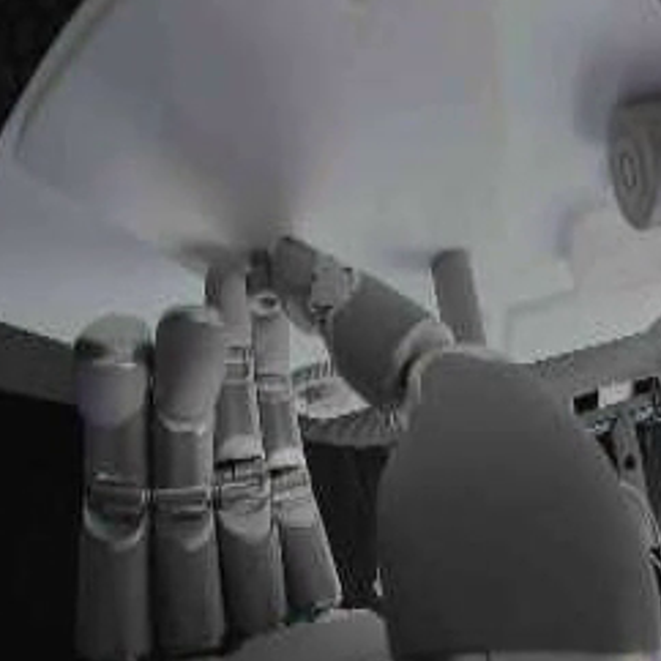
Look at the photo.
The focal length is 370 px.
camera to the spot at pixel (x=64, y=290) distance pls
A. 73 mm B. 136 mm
B
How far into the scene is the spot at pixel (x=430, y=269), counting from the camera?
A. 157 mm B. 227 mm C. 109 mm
A
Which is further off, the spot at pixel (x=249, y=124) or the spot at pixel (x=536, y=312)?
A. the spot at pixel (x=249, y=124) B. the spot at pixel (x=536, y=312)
B
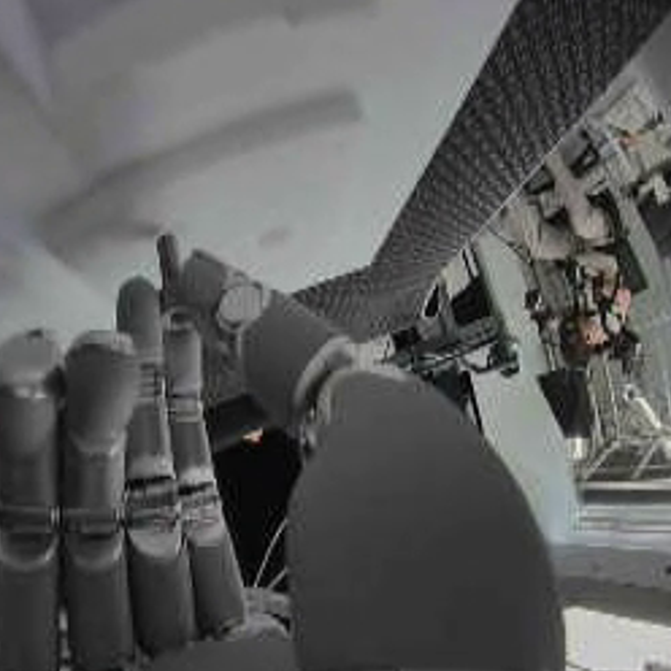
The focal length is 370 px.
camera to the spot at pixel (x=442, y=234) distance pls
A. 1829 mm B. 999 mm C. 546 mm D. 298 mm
D
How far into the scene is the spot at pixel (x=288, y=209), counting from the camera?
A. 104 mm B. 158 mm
B
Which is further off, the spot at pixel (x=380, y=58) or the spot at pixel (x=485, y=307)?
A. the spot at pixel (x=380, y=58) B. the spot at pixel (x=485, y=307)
B
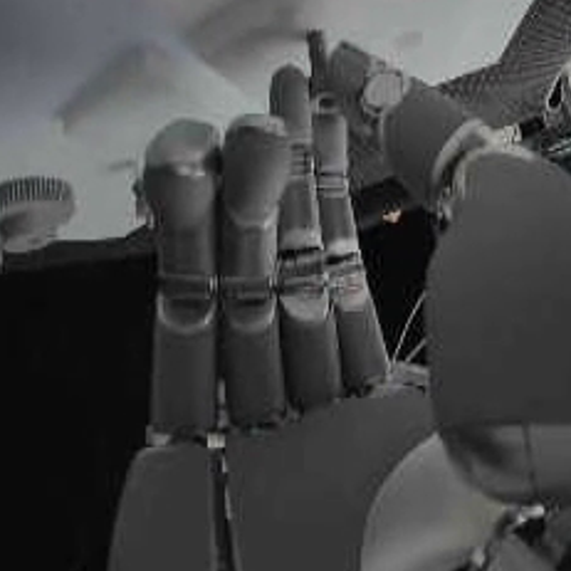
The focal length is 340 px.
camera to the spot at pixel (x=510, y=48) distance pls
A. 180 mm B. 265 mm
A
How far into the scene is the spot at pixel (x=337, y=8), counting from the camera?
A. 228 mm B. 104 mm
B
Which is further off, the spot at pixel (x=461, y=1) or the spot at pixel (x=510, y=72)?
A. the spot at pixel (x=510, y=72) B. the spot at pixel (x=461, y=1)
A
